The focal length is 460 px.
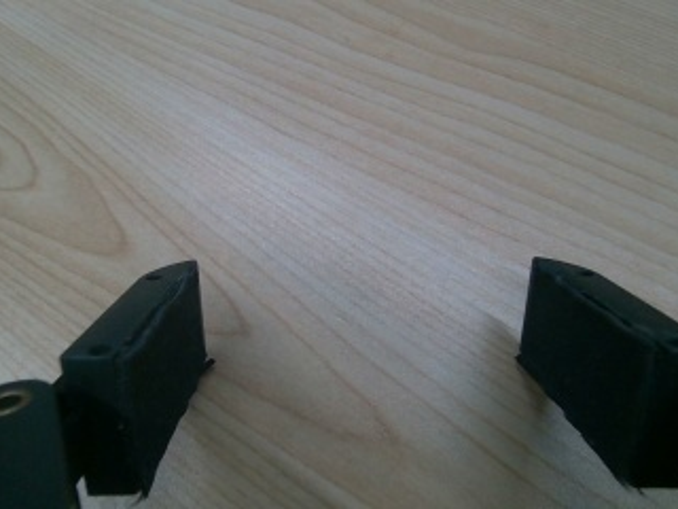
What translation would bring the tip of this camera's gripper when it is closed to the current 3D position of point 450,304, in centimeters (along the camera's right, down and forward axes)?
(2.1, 0.3, 0.0)

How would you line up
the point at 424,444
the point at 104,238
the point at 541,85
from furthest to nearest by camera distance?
the point at 541,85, the point at 104,238, the point at 424,444

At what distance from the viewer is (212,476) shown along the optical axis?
0.300 ft

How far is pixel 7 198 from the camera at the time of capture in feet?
0.404

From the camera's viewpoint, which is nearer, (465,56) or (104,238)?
(104,238)

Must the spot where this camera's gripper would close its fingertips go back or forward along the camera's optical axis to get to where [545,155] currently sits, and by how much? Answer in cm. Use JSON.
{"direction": "forward", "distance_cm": 2.4}

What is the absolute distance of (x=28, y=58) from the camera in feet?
0.499

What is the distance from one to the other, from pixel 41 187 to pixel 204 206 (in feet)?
0.154

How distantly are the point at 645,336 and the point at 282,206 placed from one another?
3.42 inches

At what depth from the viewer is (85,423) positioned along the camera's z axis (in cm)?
6.0

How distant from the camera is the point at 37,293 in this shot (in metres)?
0.109

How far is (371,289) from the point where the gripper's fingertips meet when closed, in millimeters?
3

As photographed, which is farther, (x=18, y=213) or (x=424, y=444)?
(x=18, y=213)

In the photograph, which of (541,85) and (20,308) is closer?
(20,308)

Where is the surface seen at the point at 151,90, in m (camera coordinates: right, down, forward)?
(-0.060, -0.053, 0.146)

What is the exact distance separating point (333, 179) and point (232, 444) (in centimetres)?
7.3

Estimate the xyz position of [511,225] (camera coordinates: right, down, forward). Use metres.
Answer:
(0.046, -0.008, 0.124)

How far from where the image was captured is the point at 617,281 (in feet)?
0.384

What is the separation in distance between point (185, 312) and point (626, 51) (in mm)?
170

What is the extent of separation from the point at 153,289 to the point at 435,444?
0.064 metres

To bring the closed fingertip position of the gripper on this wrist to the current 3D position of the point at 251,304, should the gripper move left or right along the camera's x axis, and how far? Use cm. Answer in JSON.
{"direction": "left", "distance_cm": 2.7}

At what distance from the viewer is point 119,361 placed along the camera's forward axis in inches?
2.33

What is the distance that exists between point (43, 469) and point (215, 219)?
0.264 ft

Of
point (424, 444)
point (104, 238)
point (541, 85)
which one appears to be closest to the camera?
point (424, 444)

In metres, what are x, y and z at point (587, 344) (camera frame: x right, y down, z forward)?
(0.039, 0.014, 0.074)

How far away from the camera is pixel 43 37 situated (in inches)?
6.20

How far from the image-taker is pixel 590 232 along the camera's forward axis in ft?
0.406
